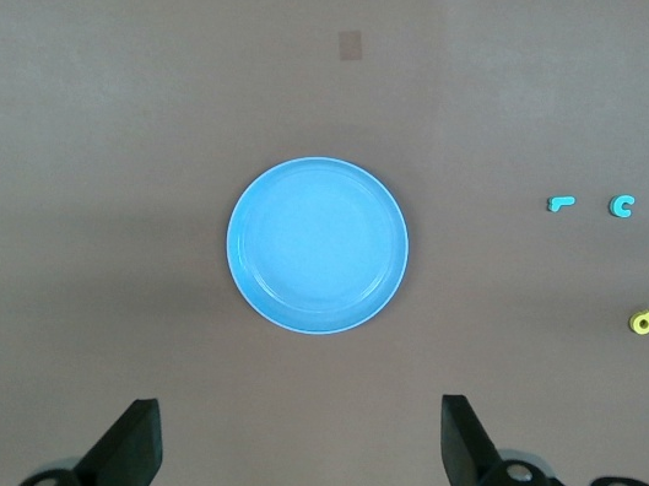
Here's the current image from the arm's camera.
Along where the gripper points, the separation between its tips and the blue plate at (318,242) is 377 mm.
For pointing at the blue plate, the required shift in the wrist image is up.
